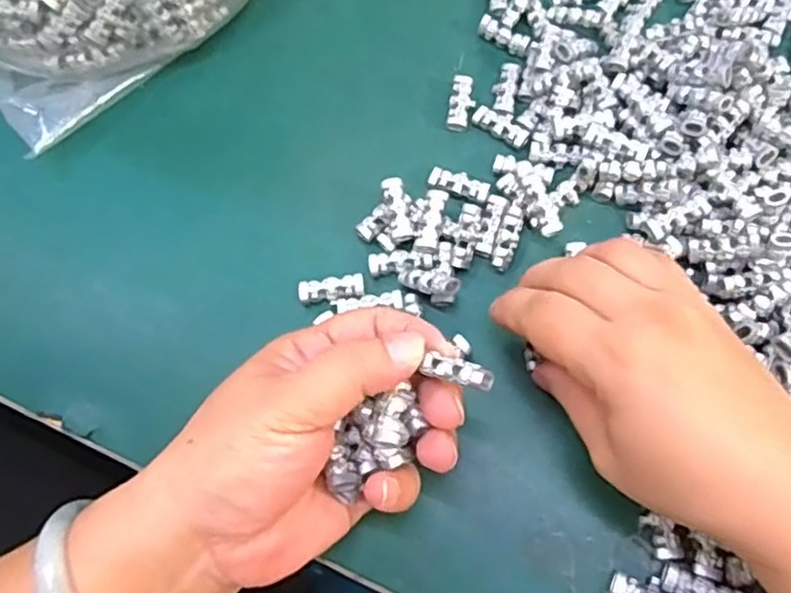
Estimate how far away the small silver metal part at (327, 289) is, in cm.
31.4
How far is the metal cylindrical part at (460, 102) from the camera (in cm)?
35.2
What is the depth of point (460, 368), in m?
0.232
